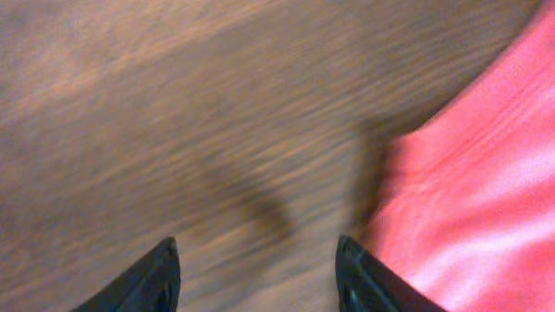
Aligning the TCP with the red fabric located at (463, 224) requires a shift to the right.
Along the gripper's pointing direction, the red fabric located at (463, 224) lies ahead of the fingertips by 20 mm.
